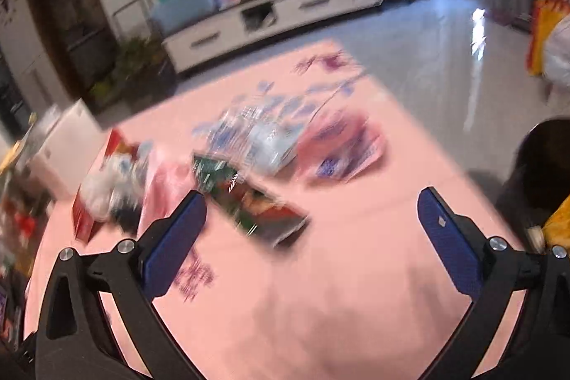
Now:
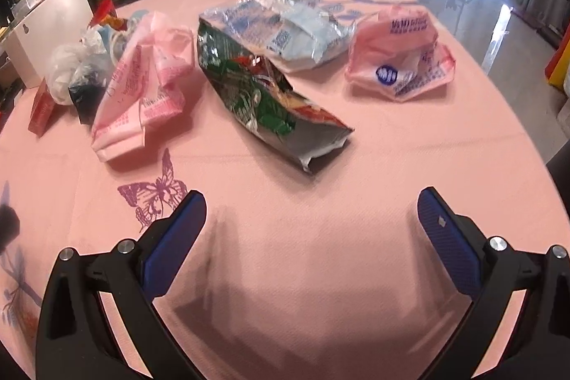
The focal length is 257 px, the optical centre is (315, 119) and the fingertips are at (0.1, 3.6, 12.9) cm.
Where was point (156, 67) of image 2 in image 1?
[171, 193]
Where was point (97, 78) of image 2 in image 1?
[129, 202]
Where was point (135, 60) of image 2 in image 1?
[155, 190]
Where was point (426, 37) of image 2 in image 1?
[347, 135]
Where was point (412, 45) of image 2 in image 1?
[339, 143]
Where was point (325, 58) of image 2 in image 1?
[284, 164]
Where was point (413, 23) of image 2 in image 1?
[335, 127]
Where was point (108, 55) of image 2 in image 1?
[131, 182]
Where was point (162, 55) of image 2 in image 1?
[172, 183]
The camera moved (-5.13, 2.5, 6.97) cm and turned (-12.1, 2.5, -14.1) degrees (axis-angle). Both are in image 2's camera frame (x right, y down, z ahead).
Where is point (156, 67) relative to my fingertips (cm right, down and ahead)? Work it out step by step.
Same point in image 1: (171, 193)
Lens distortion: too large to triangulate
Depth by eye ≈ 14.4 cm
Right of the camera ≈ -10.5 cm
Down from the camera ≈ -3.4 cm
Offset = (right, down, depth) - fingertips = (-10.5, -3.4, 14.4) - (0.1, 3.6, 12.9) = (-10.6, -7.0, 1.5) cm
Between the fingers? no
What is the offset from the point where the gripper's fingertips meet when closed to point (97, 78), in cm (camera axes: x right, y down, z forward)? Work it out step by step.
Same point in image 1: (129, 202)
Lens distortion: too large to triangulate
Depth by eye ≈ 15.2 cm
Right of the camera ≈ -17.9 cm
Down from the camera ≈ -3.3 cm
Offset = (right, down, depth) - fingertips = (-17.9, -3.3, 15.2) - (0.1, 3.6, 12.9) = (-18.0, -6.9, 2.3) cm
Between the fingers? no
